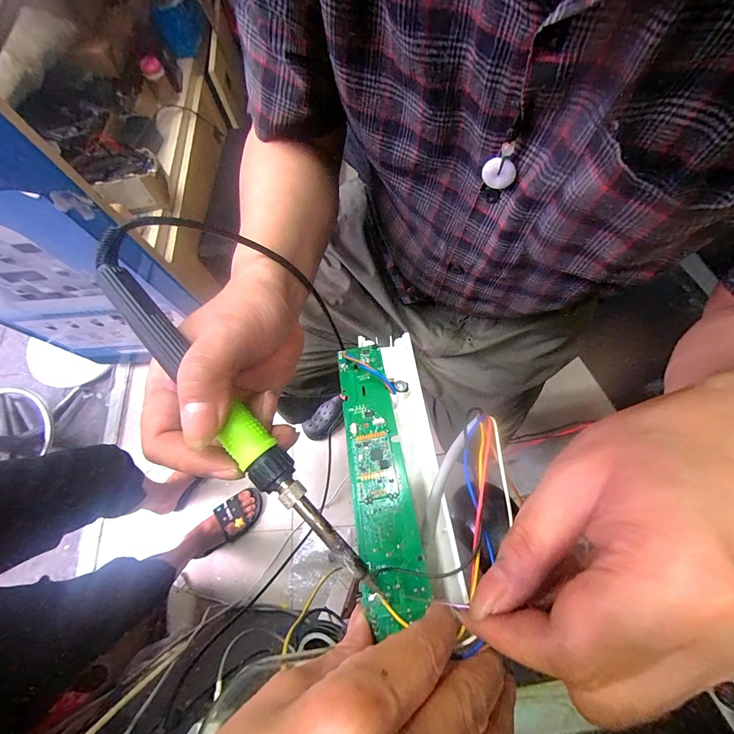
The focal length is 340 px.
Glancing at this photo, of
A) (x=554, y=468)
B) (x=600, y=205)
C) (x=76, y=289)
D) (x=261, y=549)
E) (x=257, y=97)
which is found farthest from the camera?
(x=261, y=549)

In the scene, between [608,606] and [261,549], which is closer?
[608,606]

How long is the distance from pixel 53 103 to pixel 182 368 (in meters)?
0.808

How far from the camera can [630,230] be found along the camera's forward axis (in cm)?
21.0

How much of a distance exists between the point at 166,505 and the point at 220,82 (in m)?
1.227

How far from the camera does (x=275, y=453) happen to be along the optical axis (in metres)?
0.167

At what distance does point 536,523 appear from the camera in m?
0.137

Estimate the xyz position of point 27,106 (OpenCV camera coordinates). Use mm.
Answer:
(-559, -429, 558)

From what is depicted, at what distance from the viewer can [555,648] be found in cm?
10.7

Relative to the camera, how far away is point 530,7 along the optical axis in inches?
6.87

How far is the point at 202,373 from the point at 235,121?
118.5cm

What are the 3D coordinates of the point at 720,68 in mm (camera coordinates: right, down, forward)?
(166, -140, 159)

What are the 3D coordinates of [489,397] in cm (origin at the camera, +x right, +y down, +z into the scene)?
(20.2, 5.0, 56.0)

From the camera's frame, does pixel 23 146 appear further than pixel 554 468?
Yes

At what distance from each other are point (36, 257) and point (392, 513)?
0.836m

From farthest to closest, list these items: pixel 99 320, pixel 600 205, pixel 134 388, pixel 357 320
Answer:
pixel 134 388, pixel 99 320, pixel 357 320, pixel 600 205

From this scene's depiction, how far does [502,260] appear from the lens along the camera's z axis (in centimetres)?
32.2

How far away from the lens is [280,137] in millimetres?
318

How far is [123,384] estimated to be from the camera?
1.239m

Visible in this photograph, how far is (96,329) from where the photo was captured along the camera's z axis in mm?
948

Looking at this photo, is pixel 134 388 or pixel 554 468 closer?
pixel 554 468

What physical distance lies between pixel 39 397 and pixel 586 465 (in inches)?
75.75

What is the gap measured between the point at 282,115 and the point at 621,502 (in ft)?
1.194
